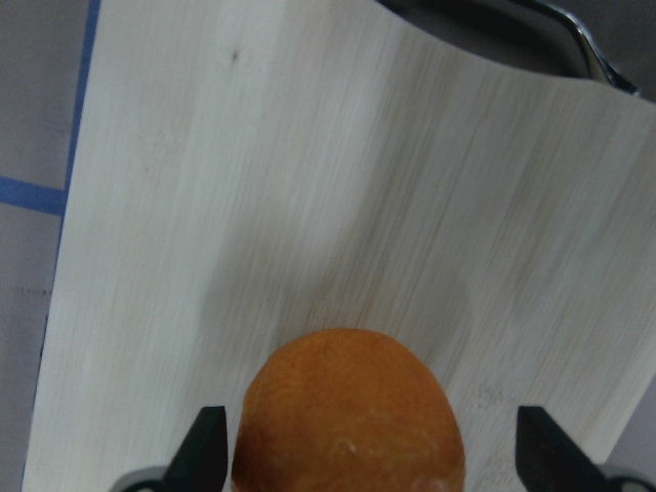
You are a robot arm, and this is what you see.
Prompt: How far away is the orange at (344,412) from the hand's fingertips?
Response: 0.038 meters.

